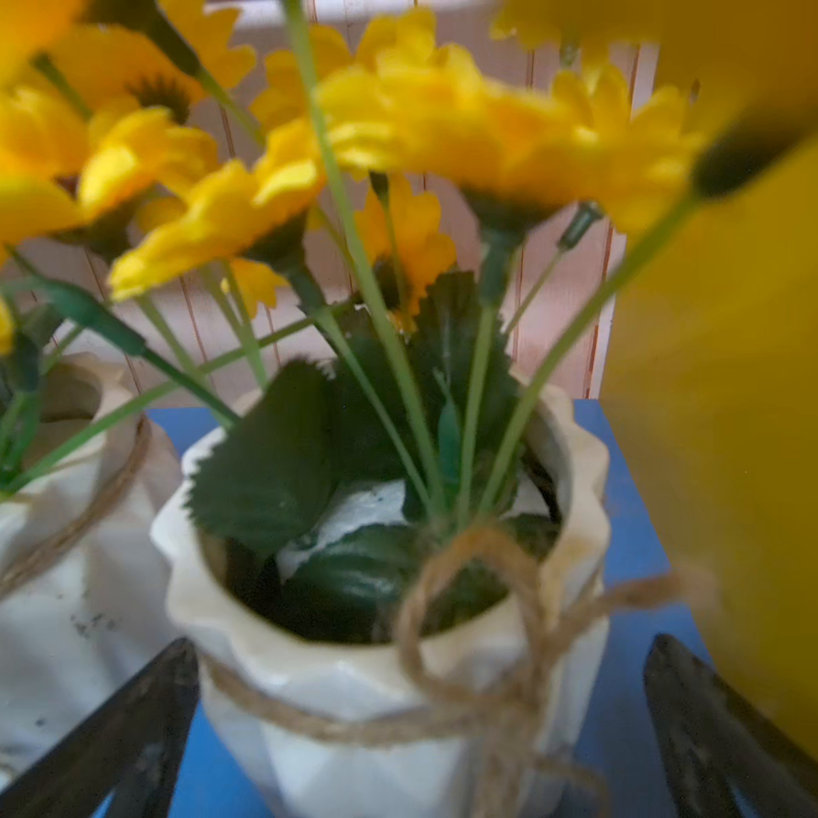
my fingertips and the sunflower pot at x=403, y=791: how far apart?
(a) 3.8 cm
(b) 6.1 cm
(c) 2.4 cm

c

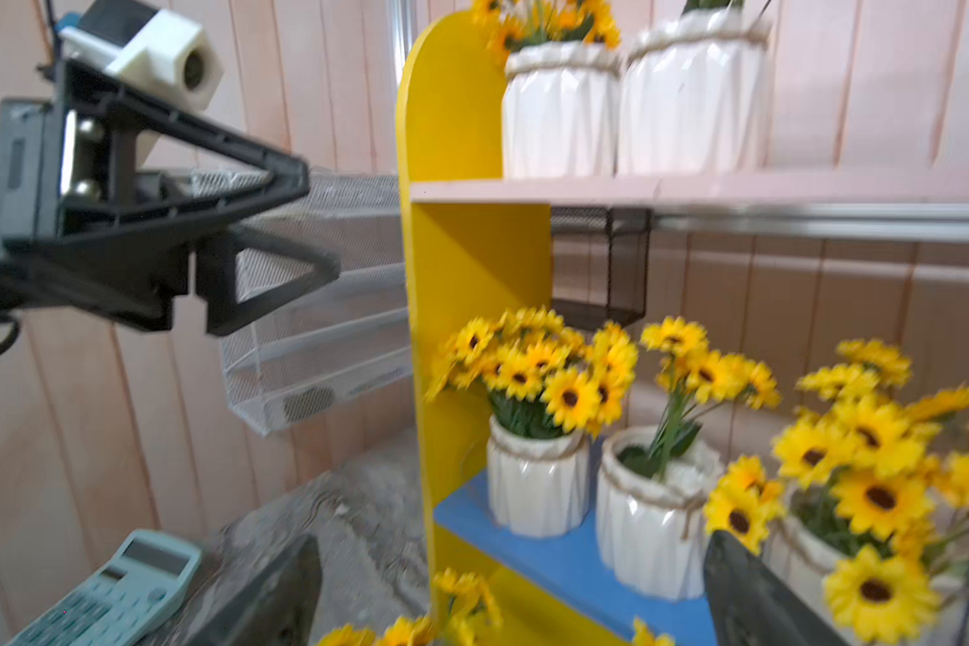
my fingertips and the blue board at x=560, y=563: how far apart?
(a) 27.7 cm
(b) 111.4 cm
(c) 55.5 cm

a

